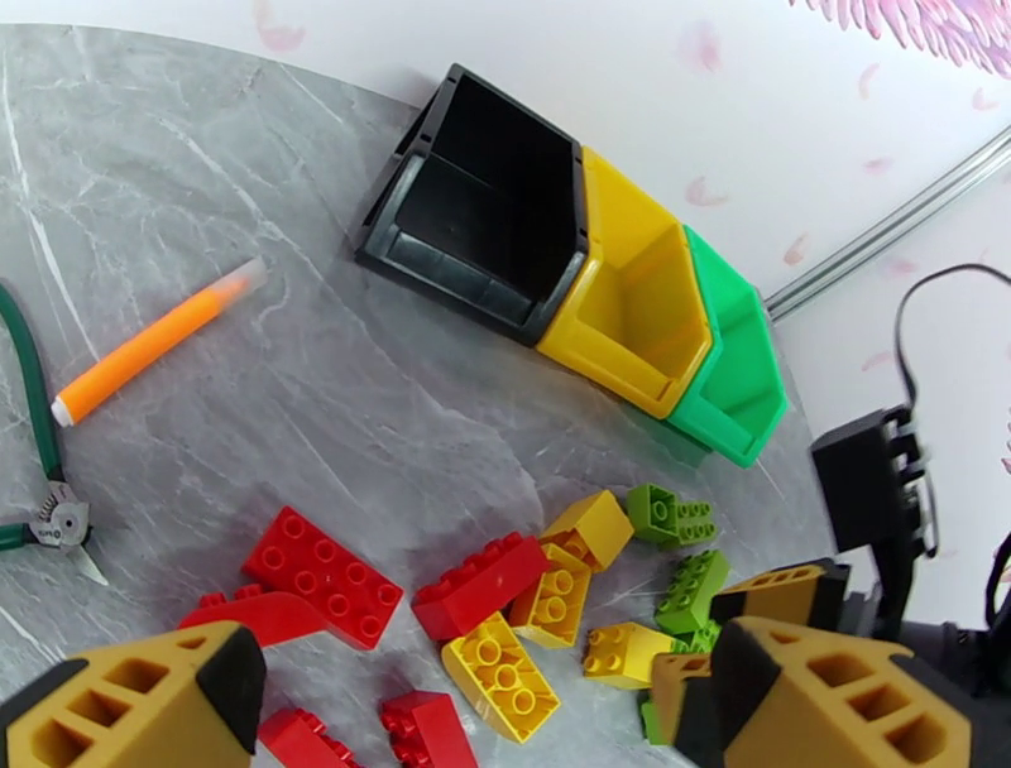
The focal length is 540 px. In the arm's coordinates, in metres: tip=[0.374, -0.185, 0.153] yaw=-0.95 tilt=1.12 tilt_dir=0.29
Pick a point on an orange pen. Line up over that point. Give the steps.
Orange pen: at (100, 382)
Where the gripper would land: (299, 657)
Offset right in the image ≈ -0.112 m
Offset up in the image ≈ 0.091 m
Image right, in the arm's axes = (cos(yaw), sin(yaw)) = (cos(-0.95), sin(-0.95)) = (0.582, -0.813)
Image up, in the arm's axes = (-sin(yaw), cos(yaw)) = (0.813, 0.582)
Move = offset right × image right + offset up × image up = -0.112 × (0.582, -0.813) + 0.091 × (0.813, 0.582) = (0.009, 0.144) m
New position = tip + move = (0.374, -0.185) + (0.009, 0.144) = (0.383, -0.041) m
Distance to move = √(0.009² + 0.144²) = 0.144 m
Lined up already (within 0.02 m)? 0.144 ≥ 0.02, so no
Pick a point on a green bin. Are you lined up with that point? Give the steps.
Green bin: at (752, 406)
Where the gripper would land: (299, 657)
Offset right in the image ≈ 0.344 m
Offset up in the image ≈ 0.211 m
Image right, in the arm's axes = (cos(yaw), sin(yaw)) = (cos(-0.95), sin(-0.95)) = (0.582, -0.813)
Image up, in the arm's axes = (-sin(yaw), cos(yaw)) = (0.813, 0.582)
Move = offset right × image right + offset up × image up = 0.344 × (0.582, -0.813) + 0.211 × (0.813, 0.582) = (0.372, -0.157) m
New position = tip + move = (0.374, -0.185) + (0.372, -0.157) = (0.746, -0.342) m
Distance to move = √(0.372² + (-0.157)²) = 0.404 m
Lined up (within 0.02 m)? 0.404 ≥ 0.02, so no
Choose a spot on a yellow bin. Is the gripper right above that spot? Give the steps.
Yellow bin: at (629, 329)
Where the gripper would land: (299, 657)
Offset right in the image ≈ 0.228 m
Offset up in the image ≈ 0.265 m
Image right, in the arm's axes = (cos(yaw), sin(yaw)) = (cos(-0.95), sin(-0.95)) = (0.582, -0.813)
Image up, in the arm's axes = (-sin(yaw), cos(yaw)) = (0.813, 0.582)
Move = offset right × image right + offset up × image up = 0.228 × (0.582, -0.813) + 0.265 × (0.813, 0.582) = (0.348, -0.031) m
New position = tip + move = (0.374, -0.185) + (0.348, -0.031) = (0.722, -0.216) m
Distance to move = √(0.348² + (-0.031)²) = 0.349 m
Lined up (within 0.02 m)? 0.349 ≥ 0.02, so no
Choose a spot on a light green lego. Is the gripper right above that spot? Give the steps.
Light green lego: at (651, 505)
Where the gripper would land: (299, 657)
Offset right in the image ≈ 0.211 m
Offset up in the image ≈ 0.106 m
Image right, in the arm's axes = (cos(yaw), sin(yaw)) = (cos(-0.95), sin(-0.95)) = (0.582, -0.813)
Image up, in the arm's axes = (-sin(yaw), cos(yaw)) = (0.813, 0.582)
Move = offset right × image right + offset up × image up = 0.211 × (0.582, -0.813) + 0.106 × (0.813, 0.582) = (0.209, -0.110) m
New position = tip + move = (0.374, -0.185) + (0.209, -0.110) = (0.583, -0.295) m
Distance to move = √(0.209² + (-0.110)²) = 0.236 m
Lined up (within 0.02 m)? 0.236 ≥ 0.02, so no
